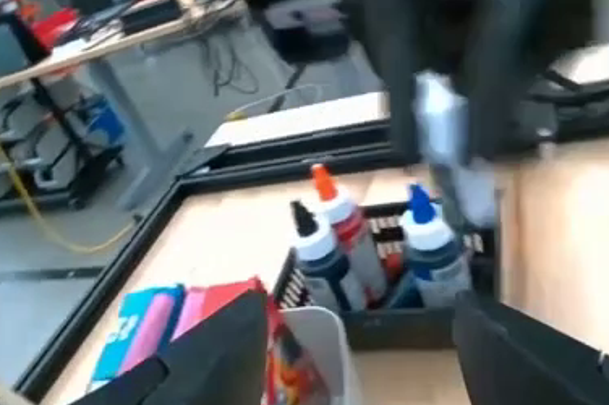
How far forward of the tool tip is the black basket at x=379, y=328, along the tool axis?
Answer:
About 0.203 m.
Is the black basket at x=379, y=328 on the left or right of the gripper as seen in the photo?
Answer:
Right.
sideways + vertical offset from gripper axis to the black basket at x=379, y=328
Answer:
Right 0.030 m and down 0.124 m.
